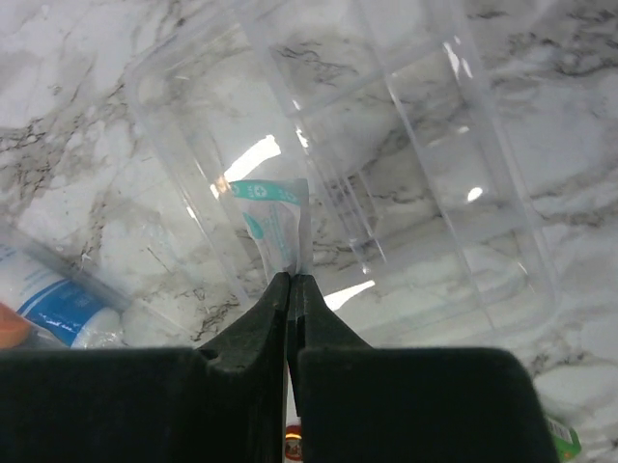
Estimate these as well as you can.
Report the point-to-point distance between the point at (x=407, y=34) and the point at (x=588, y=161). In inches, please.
Looks like 4 inches.
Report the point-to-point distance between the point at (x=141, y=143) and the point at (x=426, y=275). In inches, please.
Looks like 7 inches.
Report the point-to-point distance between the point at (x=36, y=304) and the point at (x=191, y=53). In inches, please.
Looks like 7 inches.
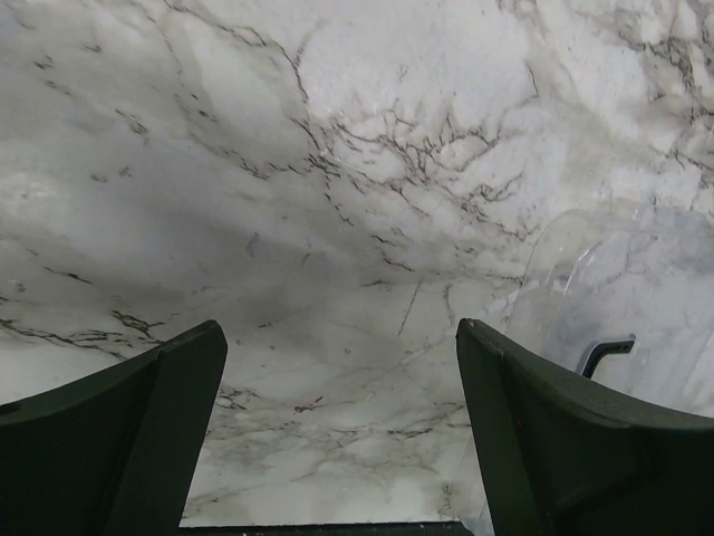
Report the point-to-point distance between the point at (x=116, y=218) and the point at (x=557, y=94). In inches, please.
Looks like 7 inches.
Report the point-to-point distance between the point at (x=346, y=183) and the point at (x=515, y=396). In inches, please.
Looks like 4 inches.
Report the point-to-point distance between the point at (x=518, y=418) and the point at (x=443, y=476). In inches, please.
Looks like 8 inches.
